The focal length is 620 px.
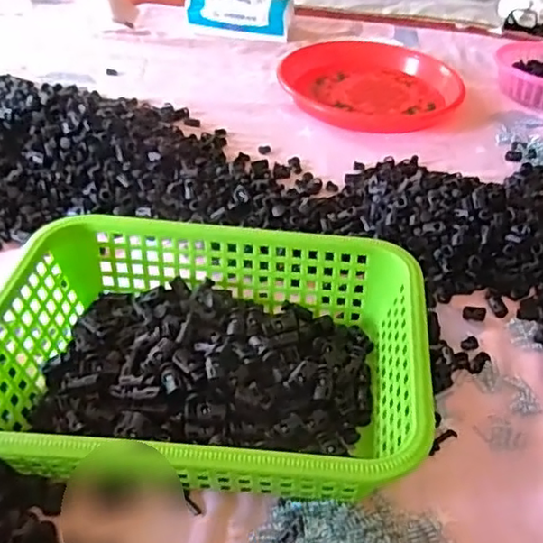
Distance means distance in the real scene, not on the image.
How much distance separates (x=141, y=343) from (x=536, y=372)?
0.315 meters

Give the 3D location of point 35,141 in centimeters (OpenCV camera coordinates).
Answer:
(-24.0, -13.3, 67.1)

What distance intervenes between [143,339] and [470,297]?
0.967 ft

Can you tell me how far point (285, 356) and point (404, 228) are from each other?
211 mm

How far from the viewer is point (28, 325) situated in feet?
1.519

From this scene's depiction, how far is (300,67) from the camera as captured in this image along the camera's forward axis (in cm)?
90.7

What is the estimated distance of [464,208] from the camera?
594 mm

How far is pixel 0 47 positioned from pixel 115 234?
579 mm

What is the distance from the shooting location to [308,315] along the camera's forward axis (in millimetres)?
520

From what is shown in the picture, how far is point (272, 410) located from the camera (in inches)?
16.46

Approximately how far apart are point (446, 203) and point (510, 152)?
8.87 inches

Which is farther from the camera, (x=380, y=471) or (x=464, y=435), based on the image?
(x=464, y=435)

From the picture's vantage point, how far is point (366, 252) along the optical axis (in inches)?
19.42

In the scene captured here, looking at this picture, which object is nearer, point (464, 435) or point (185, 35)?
point (464, 435)

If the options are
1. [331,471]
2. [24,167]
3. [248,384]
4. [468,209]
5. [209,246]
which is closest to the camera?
[331,471]

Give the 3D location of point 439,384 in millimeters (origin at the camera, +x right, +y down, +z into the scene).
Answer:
(131, 88, 465)

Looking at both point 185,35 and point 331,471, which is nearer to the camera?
point 331,471

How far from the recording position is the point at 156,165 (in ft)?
2.146

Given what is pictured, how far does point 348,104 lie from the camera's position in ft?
2.786

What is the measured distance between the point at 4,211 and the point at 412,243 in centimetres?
39.7

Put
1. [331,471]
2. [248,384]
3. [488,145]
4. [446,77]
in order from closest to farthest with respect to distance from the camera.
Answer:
[331,471], [248,384], [488,145], [446,77]

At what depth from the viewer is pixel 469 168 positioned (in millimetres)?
737

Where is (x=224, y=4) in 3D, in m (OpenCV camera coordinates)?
(-0.070, -0.414, 0.994)
